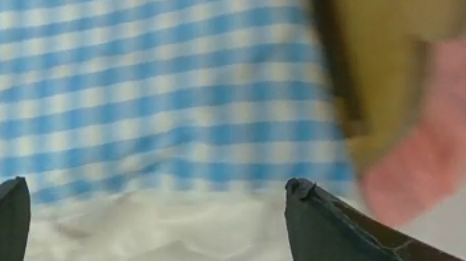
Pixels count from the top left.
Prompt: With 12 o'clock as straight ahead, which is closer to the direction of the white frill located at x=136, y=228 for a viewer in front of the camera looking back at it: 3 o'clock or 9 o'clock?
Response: 3 o'clock

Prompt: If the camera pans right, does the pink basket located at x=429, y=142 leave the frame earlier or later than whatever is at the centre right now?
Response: later

